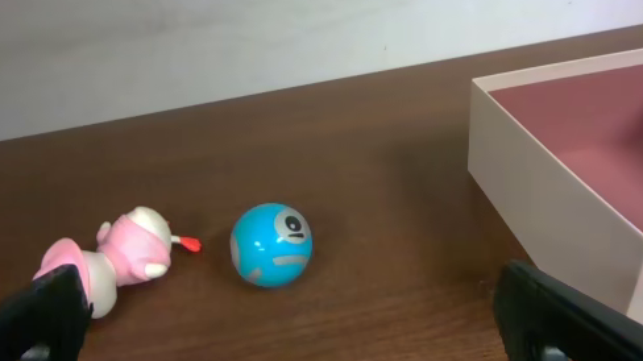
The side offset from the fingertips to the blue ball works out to 1.5cm left.
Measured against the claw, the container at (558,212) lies right.
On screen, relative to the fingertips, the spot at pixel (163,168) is higher.
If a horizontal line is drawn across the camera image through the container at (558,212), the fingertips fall below it.
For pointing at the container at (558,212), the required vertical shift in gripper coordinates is down.
